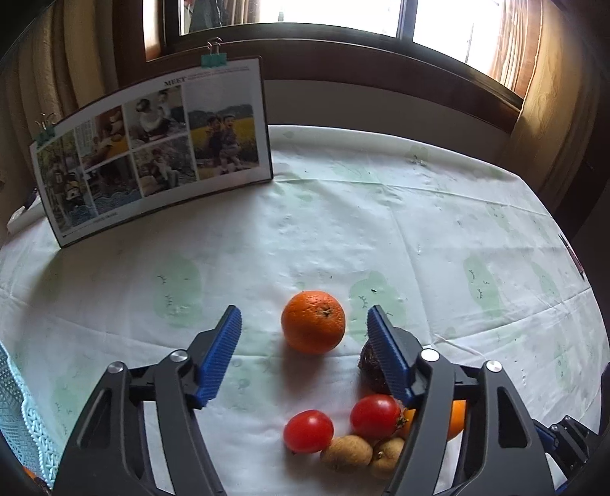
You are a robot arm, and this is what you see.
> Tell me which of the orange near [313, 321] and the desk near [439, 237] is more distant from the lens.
Comparing the desk near [439, 237] and the orange near [313, 321], the more distant object is the desk.
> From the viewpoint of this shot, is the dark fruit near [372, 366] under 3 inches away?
No.
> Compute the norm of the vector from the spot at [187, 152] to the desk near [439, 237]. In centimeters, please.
Going straight from the spot at [187, 152] to the desk near [439, 237] covers 27.4 centimeters.
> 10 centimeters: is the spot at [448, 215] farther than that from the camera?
Yes.
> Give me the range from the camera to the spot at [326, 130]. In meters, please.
The distance between the lens and the spot at [326, 130] is 0.305 meters.
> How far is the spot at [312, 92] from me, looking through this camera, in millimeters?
Relative to the camera, the spot at [312, 92] sits at a depth of 492 millimeters.
